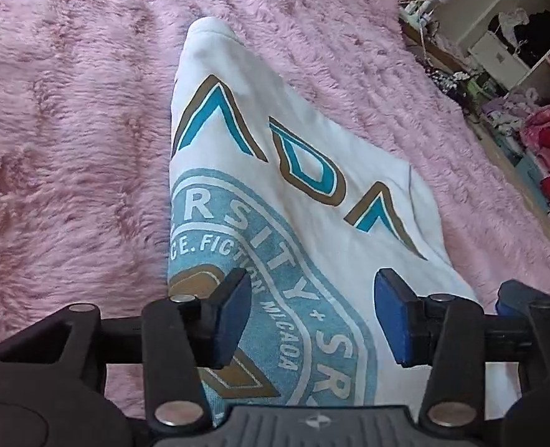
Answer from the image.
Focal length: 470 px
1. distance from camera to the spot at (307, 202)?
12.2 inches.
2. I'm wondering how far the spot at (378, 66) is from the spot at (7, 233).
30.0 inches.
3. How far from the camera would you say the spot at (7, 233) is?
7.1 inches.
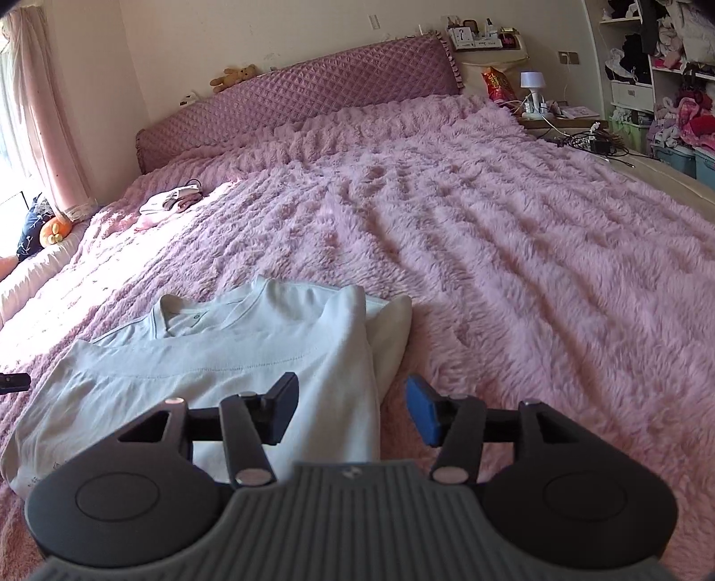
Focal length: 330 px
4. distance from camera to the spot at (243, 298)?
16.2 inches.
5. I'm wondering how far the spot at (263, 145) is from the spot at (520, 362).
62.0 inches.
6. How far from the camera would you say the spot at (481, 574) is?
1.6 inches.
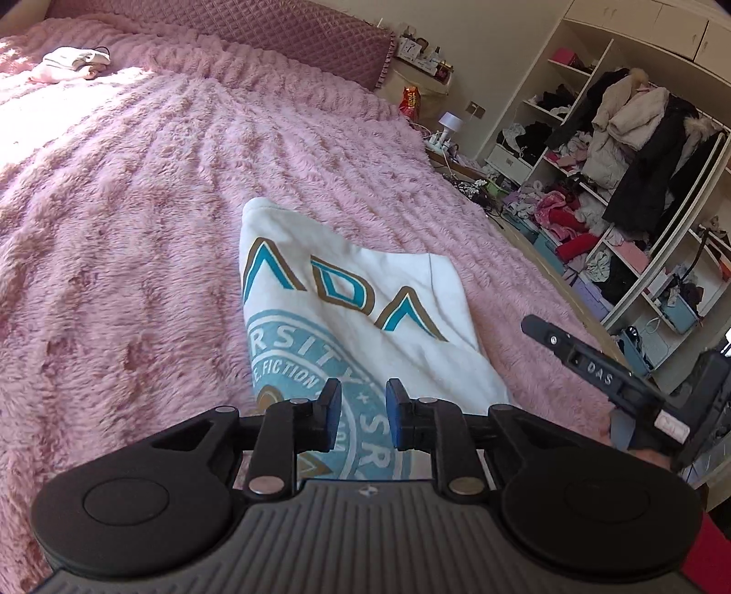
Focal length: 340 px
7. distance from camera to the spot at (318, 491)?
2.3 inches.
8. I'm wondering how far the spot at (255, 161) is from the spot at (318, 491).
24.1 inches.
9. How far from the camera would you say the spot at (448, 489) is?
2.3 inches.
